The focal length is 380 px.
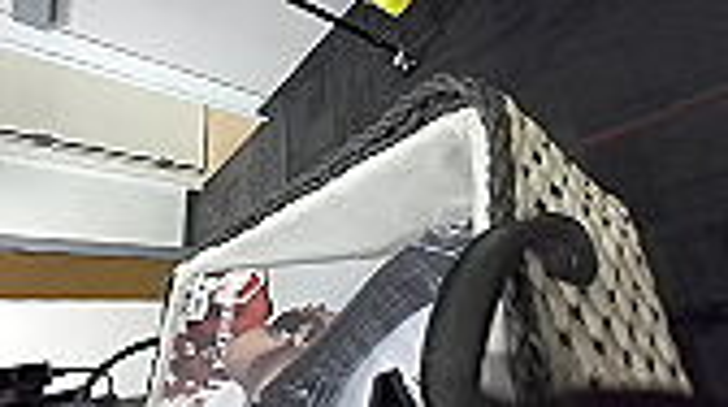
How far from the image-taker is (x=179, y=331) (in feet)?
1.143

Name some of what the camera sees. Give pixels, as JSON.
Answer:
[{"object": "basket", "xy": [621, 292]}]

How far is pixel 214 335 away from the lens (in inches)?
13.74
